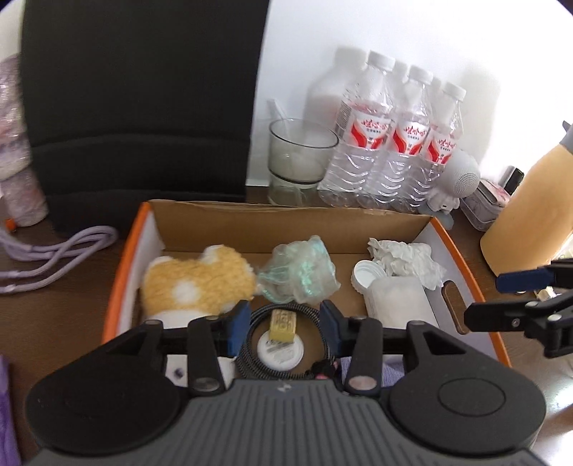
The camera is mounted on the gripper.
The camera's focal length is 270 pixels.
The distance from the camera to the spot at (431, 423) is forty-one millimetres.
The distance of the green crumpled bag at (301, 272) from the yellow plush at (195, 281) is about eighty-eight millimetres.
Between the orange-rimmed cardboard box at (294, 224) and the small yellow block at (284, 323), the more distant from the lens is the orange-rimmed cardboard box.
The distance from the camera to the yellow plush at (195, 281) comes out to two hundred three millimetres.
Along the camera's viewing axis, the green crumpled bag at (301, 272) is two hundred twenty-seven millimetres out.
